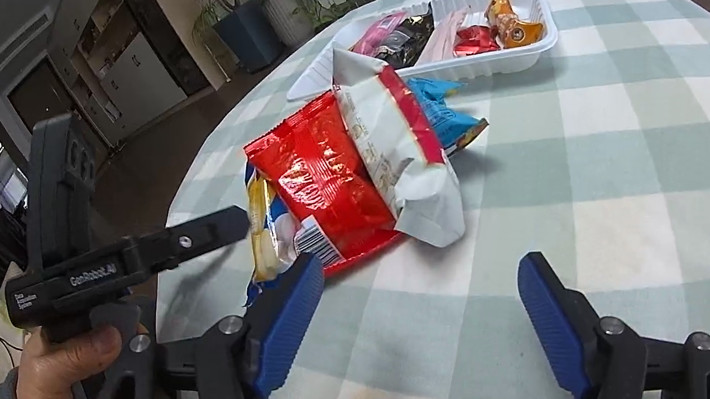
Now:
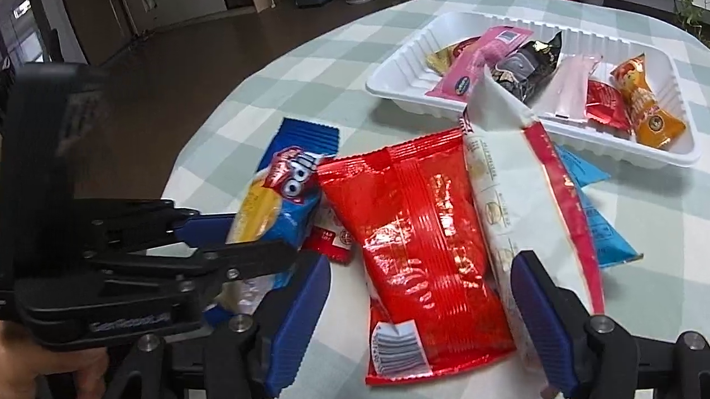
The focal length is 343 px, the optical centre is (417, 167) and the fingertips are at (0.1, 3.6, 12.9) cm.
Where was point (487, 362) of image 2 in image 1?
[386, 242]
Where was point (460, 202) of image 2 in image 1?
[337, 134]
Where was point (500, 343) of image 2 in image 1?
[383, 221]
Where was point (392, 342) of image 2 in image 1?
[303, 236]
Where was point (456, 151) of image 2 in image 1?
[332, 106]
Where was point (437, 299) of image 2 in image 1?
[327, 199]
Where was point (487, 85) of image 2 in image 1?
[337, 55]
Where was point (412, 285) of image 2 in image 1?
[309, 195]
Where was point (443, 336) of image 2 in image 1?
[338, 223]
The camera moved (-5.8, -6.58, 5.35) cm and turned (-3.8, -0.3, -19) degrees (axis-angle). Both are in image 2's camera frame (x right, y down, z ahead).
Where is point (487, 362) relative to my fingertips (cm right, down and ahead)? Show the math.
Same point in image 1: (386, 242)
Lens distortion: too large to triangulate
Depth ≈ 13.3 cm
Right of the camera ≈ 3.1 cm
Down from the camera ≈ 8.7 cm
Offset = (right, down, depth) − fingertips = (3.1, 8.7, 13.3) − (0.1, 3.6, 12.9) = (3.0, 5.1, 0.4) cm
Between the fingers? no
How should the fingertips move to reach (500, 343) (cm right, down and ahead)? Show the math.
Same point in image 1: (383, 221)
Lens distortion: too large to triangulate
Depth ≈ 13.3 cm
Right of the camera ≈ 3.6 cm
Down from the camera ≈ 7.7 cm
Offset = (right, down, depth) − fingertips = (3.6, 7.7, 13.3) − (0.1, 3.6, 12.9) = (3.5, 4.1, 0.4) cm
Between the fingers? no
